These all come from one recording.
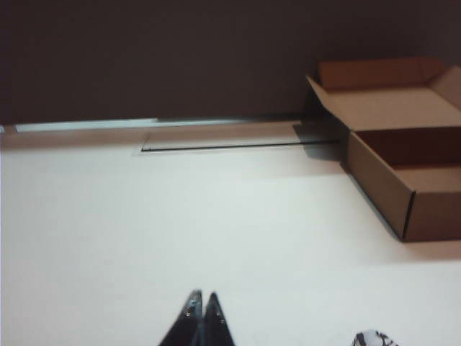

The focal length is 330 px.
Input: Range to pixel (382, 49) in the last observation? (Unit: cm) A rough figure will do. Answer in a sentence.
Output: Its depth is about 67 cm.
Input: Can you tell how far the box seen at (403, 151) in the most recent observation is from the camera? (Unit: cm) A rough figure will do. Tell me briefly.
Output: Close to 51 cm.
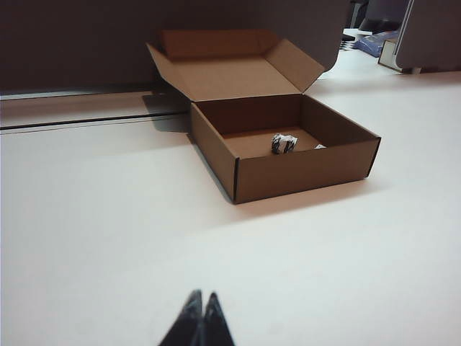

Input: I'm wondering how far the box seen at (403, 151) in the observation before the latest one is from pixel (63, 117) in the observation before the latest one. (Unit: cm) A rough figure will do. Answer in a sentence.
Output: That's roughly 69 cm.
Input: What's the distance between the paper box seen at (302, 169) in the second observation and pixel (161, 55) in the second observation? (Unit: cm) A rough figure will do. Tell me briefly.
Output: About 37 cm.
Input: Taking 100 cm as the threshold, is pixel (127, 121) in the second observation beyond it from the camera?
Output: No
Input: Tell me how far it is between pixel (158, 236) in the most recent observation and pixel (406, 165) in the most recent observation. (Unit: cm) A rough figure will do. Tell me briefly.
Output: Roughly 38 cm.
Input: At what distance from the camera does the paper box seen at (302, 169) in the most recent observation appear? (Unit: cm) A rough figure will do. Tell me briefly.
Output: Depth: 40 cm.
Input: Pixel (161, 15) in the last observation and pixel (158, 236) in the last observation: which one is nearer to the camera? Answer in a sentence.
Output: Pixel (158, 236) in the last observation is closer to the camera.
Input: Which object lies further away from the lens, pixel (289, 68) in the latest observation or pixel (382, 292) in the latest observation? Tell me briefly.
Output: Pixel (289, 68) in the latest observation.
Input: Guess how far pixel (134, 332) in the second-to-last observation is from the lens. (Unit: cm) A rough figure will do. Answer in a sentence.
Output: It's roughly 28 cm from the lens.
